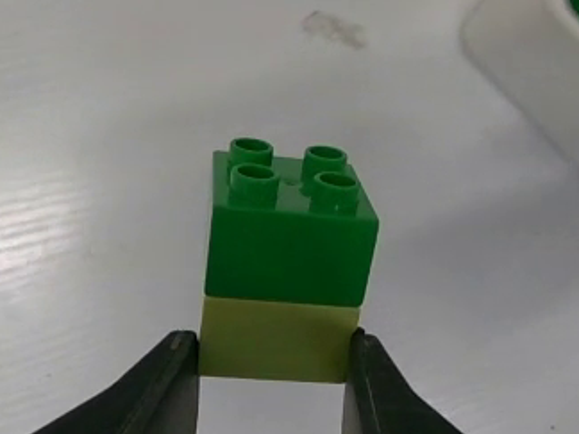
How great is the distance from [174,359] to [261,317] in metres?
0.02

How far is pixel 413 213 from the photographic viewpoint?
335mm

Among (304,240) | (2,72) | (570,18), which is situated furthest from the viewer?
(2,72)

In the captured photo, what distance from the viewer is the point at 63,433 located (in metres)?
0.09

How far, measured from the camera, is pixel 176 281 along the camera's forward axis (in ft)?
1.01

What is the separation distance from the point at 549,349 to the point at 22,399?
25.5cm

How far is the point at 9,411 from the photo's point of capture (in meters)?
0.29

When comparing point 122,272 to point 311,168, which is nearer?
point 311,168

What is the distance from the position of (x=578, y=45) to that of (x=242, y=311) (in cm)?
18.0

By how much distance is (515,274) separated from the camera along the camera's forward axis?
34.9 cm

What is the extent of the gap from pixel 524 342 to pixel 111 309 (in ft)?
0.67

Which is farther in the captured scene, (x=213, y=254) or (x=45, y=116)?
(x=45, y=116)

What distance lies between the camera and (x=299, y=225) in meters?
0.13

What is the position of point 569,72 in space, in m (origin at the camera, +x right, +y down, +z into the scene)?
(0.108, -0.056, 0.278)

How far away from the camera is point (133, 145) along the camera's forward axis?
30.3 centimetres

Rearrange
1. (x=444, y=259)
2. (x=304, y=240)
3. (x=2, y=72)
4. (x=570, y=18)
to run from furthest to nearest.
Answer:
(x=444, y=259) → (x=2, y=72) → (x=570, y=18) → (x=304, y=240)

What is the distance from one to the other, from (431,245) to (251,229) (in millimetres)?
220

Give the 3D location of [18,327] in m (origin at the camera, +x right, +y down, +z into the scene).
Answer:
(-0.115, 0.047, 0.293)

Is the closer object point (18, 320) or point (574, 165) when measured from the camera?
point (18, 320)

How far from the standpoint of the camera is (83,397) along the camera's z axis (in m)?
0.30

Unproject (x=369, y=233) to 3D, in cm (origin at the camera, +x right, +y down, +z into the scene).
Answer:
(1.5, 0.3, 13.3)

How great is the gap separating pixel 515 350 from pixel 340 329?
0.24m

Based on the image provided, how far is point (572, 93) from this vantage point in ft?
0.95
